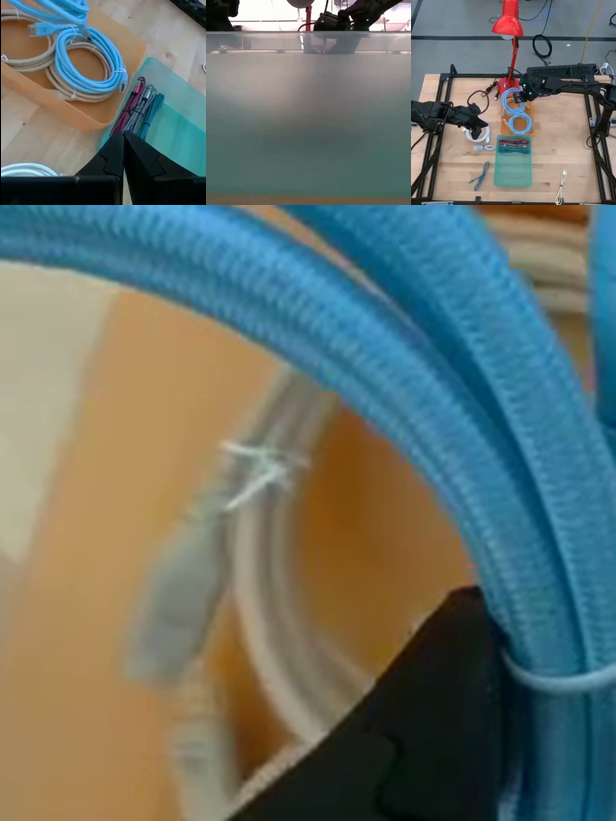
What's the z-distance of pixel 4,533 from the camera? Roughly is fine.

Around 314 millimetres.

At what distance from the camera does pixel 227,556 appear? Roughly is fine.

Around 228 millimetres.

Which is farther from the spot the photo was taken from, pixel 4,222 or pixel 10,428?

Pixel 10,428.

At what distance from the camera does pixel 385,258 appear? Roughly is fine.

Around 83 millimetres.

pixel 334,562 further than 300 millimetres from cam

Nope.

